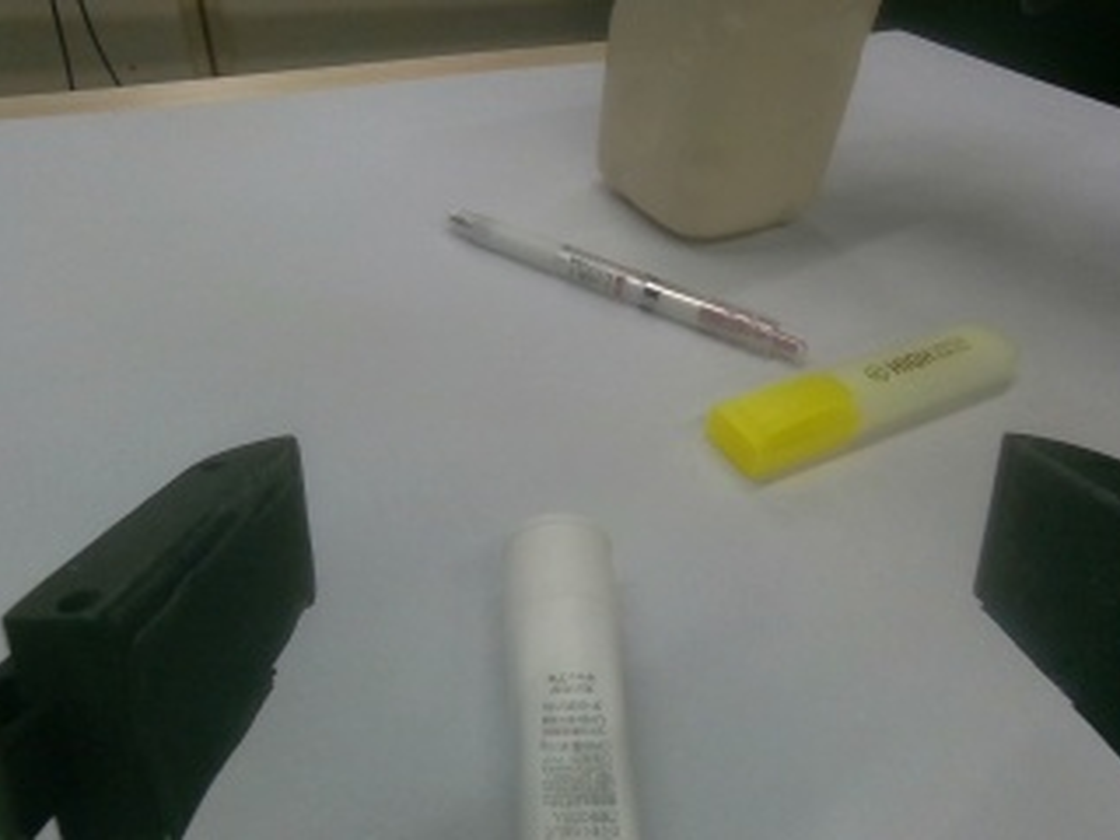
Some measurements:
> Does the yellow highlighter have a width larger than 10 mm?
Yes.
> I'd like the distance from the camera to the white tube at 561,582.
153 mm.
> Can you measure the white tube at 561,582 to the yellow highlighter at 803,418?
100 mm.
